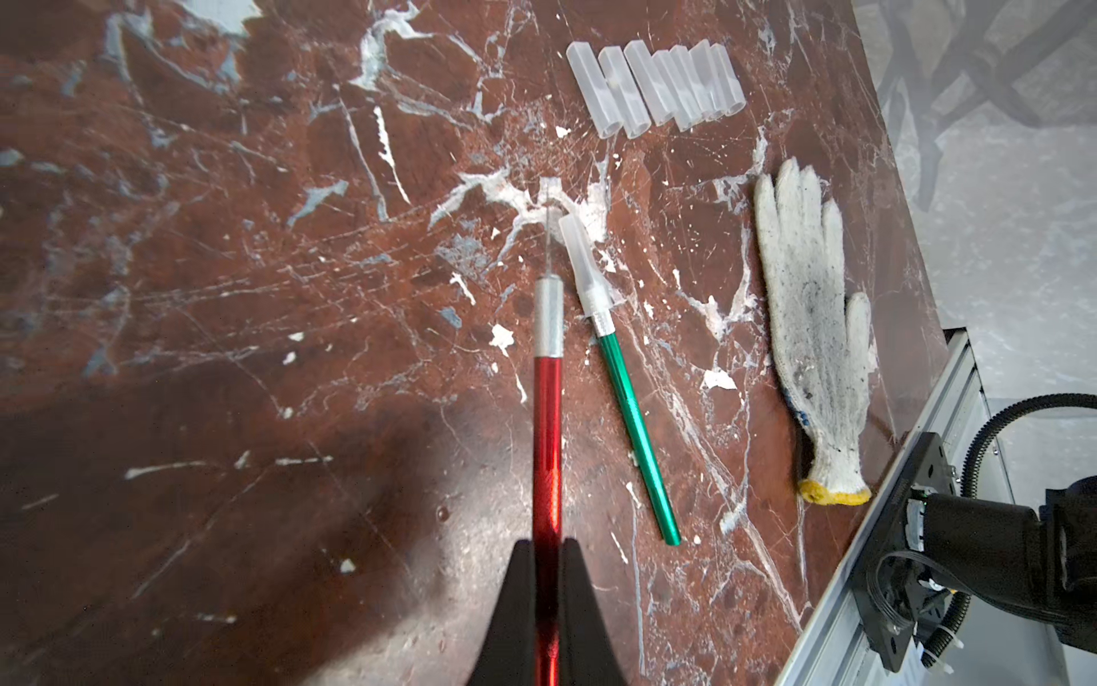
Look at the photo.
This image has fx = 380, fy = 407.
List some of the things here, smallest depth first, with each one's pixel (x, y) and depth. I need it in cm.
1. green pen: [593, 289]; 16.0 cm
2. clear plastic cap: [594, 291]; 16.0 cm
3. clear plastic cap: [607, 119]; 17.7 cm
4. clear plastic cap: [612, 59]; 18.9 cm
5. clear plastic cap: [657, 95]; 20.1 cm
6. clear plastic cap: [703, 58]; 22.6 cm
7. clear plastic cap: [725, 79]; 23.9 cm
8. white cotton glove: [820, 340]; 26.6 cm

